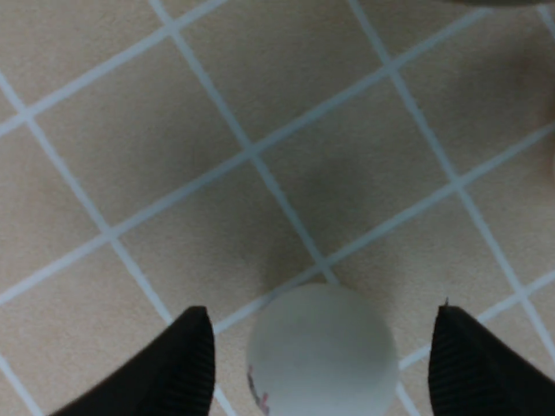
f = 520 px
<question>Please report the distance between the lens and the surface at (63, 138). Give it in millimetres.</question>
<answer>152 millimetres</answer>
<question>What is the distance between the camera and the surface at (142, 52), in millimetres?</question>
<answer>150 millimetres</answer>
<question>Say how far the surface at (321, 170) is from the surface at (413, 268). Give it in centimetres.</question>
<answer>4.1 centimetres</answer>
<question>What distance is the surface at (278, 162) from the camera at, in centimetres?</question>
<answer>15.3 centimetres</answer>
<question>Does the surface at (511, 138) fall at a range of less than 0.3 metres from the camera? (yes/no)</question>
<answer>yes</answer>
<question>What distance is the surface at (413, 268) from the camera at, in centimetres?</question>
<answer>15.6 centimetres</answer>
